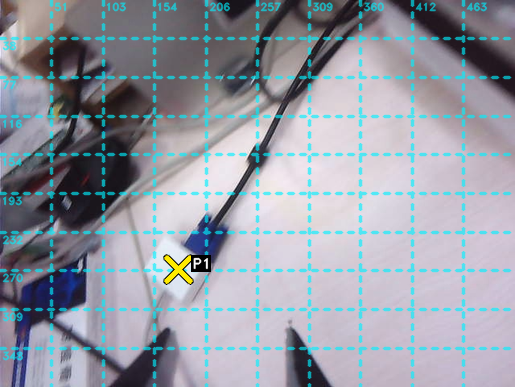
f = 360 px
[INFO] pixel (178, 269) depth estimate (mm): 327
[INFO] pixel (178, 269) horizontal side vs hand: left
